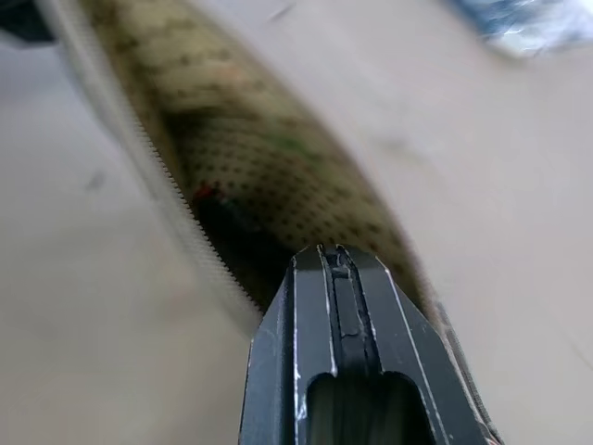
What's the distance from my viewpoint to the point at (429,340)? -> 63 millimeters.
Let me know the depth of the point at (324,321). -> 64 millimeters.
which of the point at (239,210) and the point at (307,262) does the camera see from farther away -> The point at (239,210).
